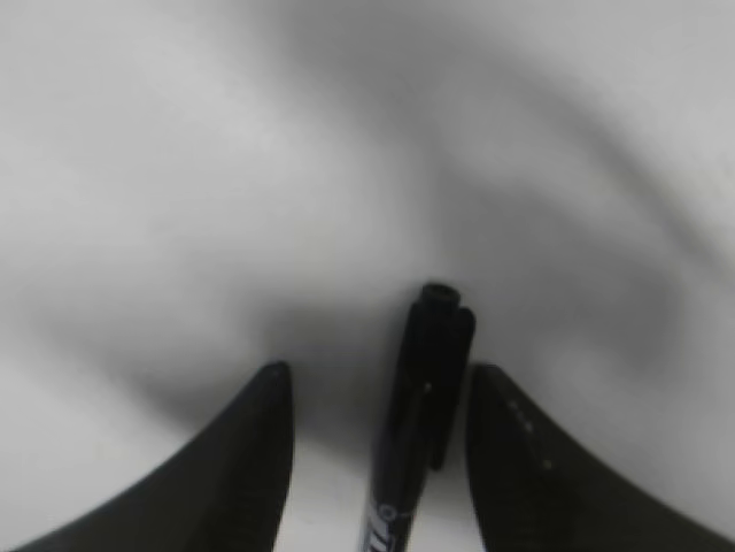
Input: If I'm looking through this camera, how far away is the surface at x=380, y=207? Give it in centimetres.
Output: Estimated at 10.4 cm.
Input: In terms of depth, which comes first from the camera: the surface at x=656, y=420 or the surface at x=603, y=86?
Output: It looks like the surface at x=603, y=86 is nearer.
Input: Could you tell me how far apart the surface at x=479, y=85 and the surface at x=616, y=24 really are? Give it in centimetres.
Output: Around 2.4 cm, point to point.
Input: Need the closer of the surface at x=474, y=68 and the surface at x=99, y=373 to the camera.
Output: The surface at x=474, y=68 is in front.
